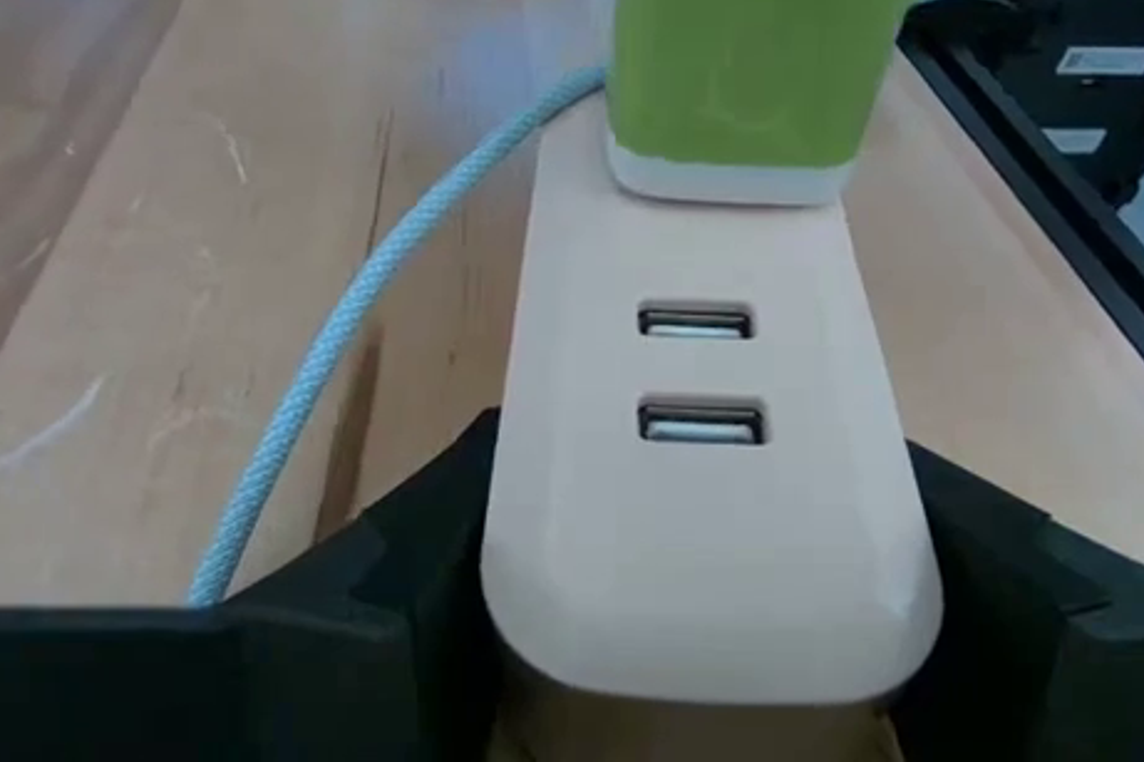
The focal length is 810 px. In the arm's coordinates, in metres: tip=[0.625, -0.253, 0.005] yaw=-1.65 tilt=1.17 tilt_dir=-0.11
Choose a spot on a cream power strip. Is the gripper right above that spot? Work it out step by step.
Cream power strip: pixel (706, 452)
Where the gripper would land: (656, 464)
Error right in the picture: about 0.000 m
Error up in the picture: about -0.018 m
Picture right, in the arm's axes = (cos(yaw), sin(yaw)) = (cos(-1.65), sin(-1.65)) = (-0.079, -0.997)
Picture up, in the arm's axes = (-sin(yaw), cos(yaw)) = (0.997, -0.079)
Move = error right * picture right + error up * picture up = 0.000 * (-0.079, -0.997) + (-0.018) * (0.997, -0.079) = (-0.018, 0.001) m
New position = tip + move = (0.625, -0.253) + (-0.018, 0.001) = (0.607, -0.252) m
Distance to move = sqrt((-0.018)^2 + 0.001^2) = 0.018 m
Lined up (within 0.02 m)? 0.018 < 0.02, so yes
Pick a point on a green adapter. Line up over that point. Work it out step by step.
Green adapter: pixel (768, 21)
Where the gripper would land: (656, 464)
Error right in the picture: about 0.008 m
Error up in the picture: about 0.025 m
Picture right, in the arm's axes = (cos(yaw), sin(yaw)) = (cos(-1.65), sin(-1.65)) = (-0.079, -0.997)
Picture up, in the arm's axes = (-sin(yaw), cos(yaw)) = (0.997, -0.079)
Move = error right * picture right + error up * picture up = 0.008 * (-0.079, -0.997) + 0.025 * (0.997, -0.079) = (0.024, -0.010) m
New position = tip + move = (0.625, -0.253) + (0.024, -0.010) = (0.649, -0.263) m
Distance to move = sqrt(0.024^2 + (-0.010)^2) = 0.026 m
Already lined up (within 0.02 m)? 0.026 >= 0.02, so no
